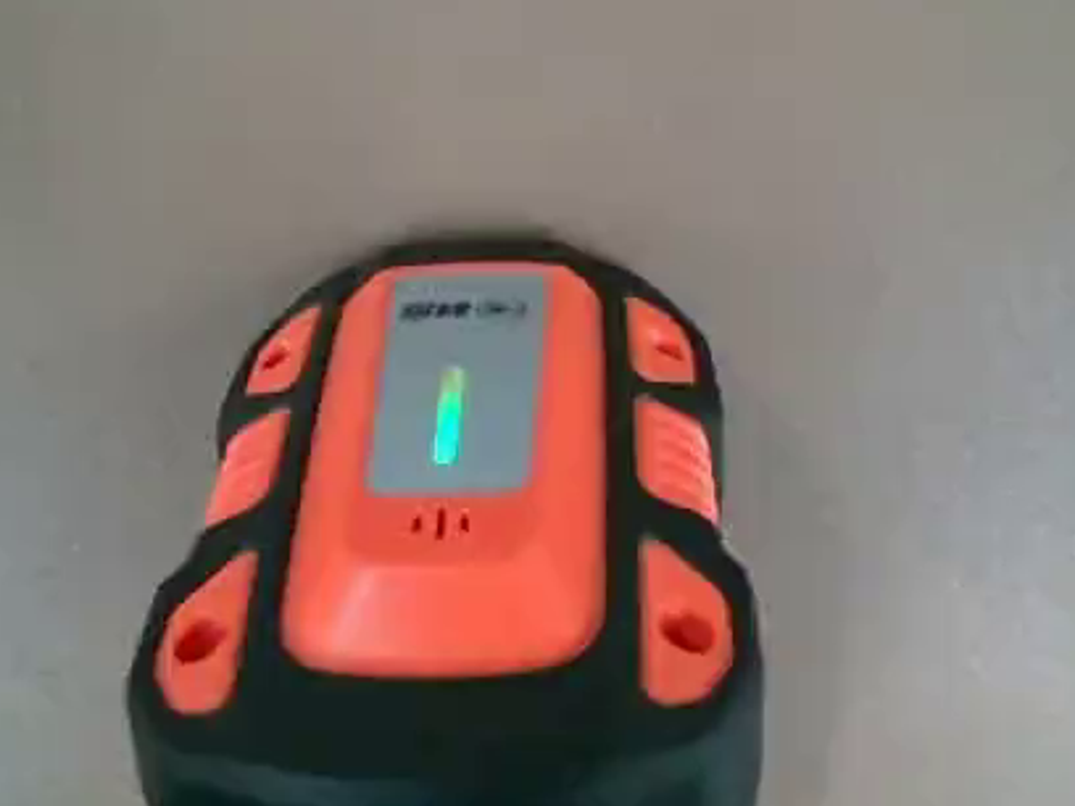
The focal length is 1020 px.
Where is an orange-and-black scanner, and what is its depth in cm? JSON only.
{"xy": [446, 686], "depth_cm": 10.0}
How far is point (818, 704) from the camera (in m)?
0.185
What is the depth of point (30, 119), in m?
0.155
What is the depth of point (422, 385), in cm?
13.1
